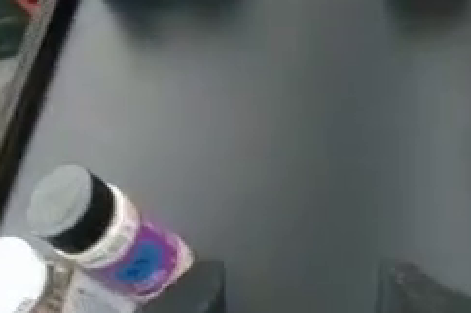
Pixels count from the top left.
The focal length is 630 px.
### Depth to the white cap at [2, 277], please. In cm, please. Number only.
32

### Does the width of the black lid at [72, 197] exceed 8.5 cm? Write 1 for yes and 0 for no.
0

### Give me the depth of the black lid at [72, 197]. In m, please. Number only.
0.32

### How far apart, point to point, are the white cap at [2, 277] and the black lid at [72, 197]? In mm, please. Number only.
54

